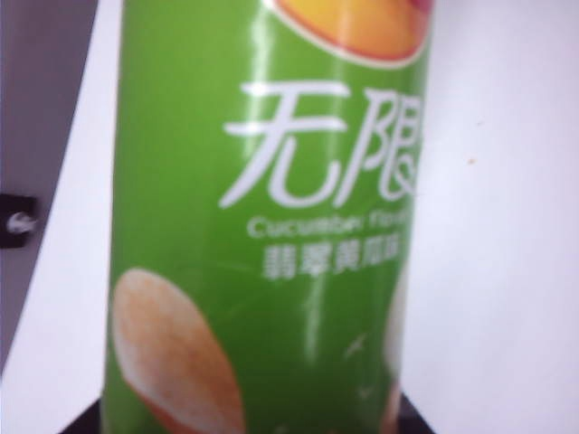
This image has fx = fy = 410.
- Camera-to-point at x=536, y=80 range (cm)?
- 22.8 centimeters
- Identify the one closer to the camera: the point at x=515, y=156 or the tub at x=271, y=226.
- The tub at x=271, y=226
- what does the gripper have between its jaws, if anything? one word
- Can
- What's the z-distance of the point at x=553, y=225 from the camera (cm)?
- 22.4 centimeters
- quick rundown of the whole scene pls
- A green cucumber-flavor snack can with white Chinese lettering fills most of the view, close to the camera and slightly blurry. Behind it is a plain white surface, with a dark grey strip carrying a small black patch along the left side. Dark shapes, probably the gripper's jaws, show at the bottom edge on both sides of the can.
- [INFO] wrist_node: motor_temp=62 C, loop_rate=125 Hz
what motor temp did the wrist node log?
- 62 C
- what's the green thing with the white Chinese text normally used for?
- Storing and selling snack chips
